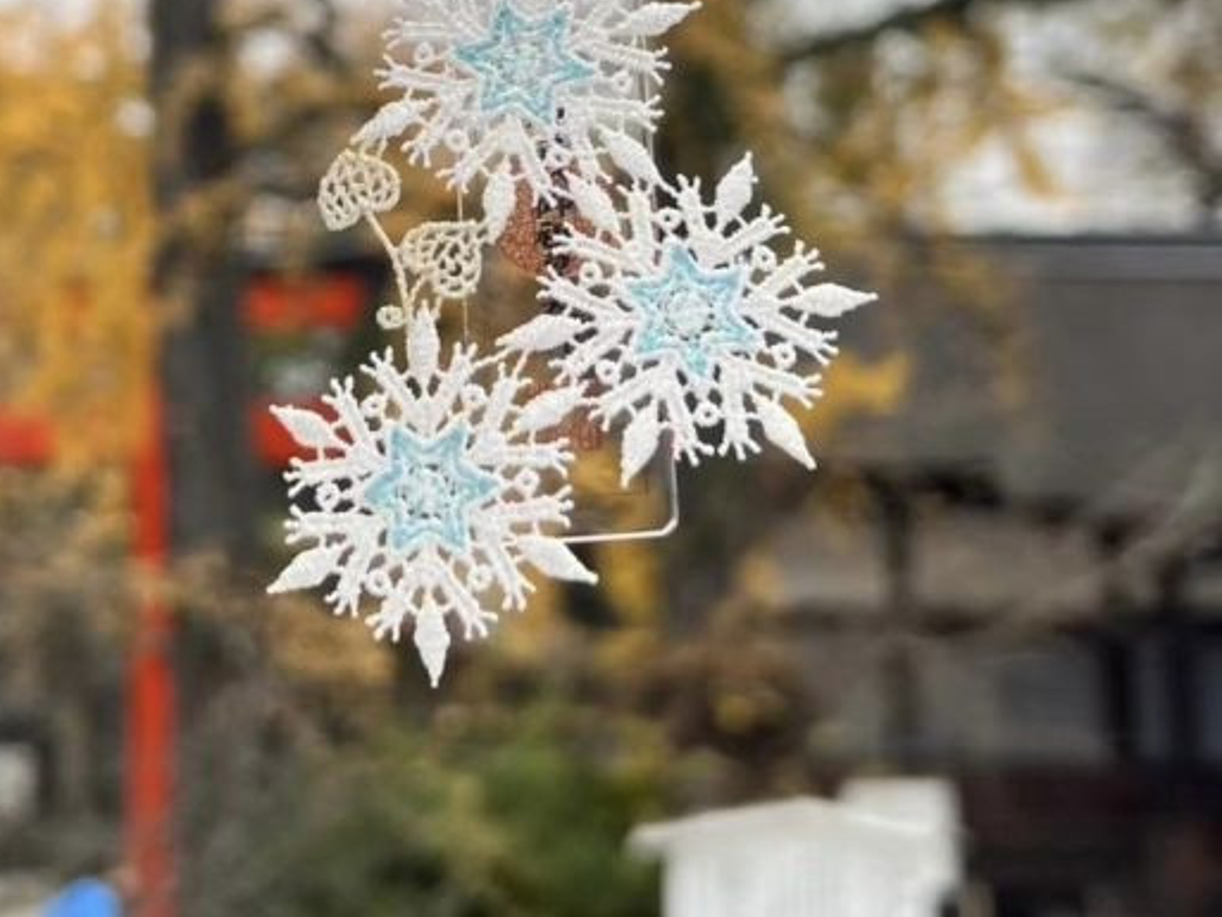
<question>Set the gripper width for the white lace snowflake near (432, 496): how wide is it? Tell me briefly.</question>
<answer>Around 4.0 cm, I'd say.</answer>
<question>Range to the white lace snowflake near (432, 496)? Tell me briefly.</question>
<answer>The camera is 37.1 cm from the white lace snowflake near (432, 496).</answer>
